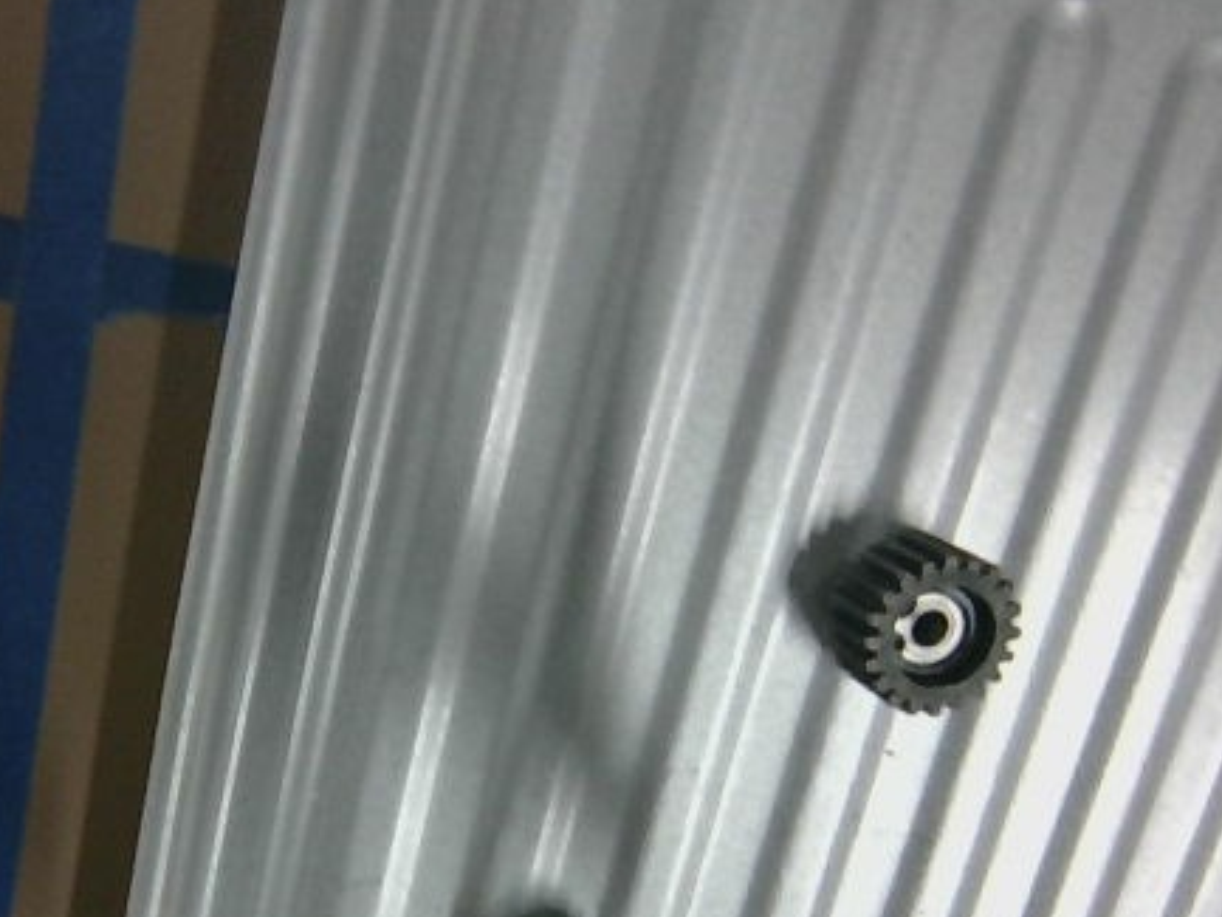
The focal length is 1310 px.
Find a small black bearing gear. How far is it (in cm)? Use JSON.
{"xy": [924, 613], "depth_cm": 16.6}
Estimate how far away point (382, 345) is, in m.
0.161
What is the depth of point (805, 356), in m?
0.164
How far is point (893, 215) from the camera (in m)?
0.161
